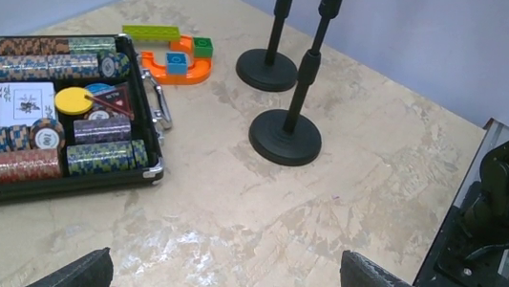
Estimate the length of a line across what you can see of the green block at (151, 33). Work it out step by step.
Real size ≈ 9.5 cm
Opposite edges: (122, 32), (179, 34)
Size in the image = √((179 - 122)² + (34 - 32)²) = 57 px
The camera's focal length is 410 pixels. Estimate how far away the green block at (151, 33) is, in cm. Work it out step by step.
Depth = focal length · real size / size in the image = 410 · 9.5 / 57 = 68.3 cm
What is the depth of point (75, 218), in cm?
47.0
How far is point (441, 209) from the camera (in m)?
0.589
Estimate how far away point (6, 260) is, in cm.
42.3
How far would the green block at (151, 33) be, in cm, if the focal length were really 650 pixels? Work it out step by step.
Depth = focal length · real size / size in the image = 650 · 9.5 / 57 = 108.3 cm
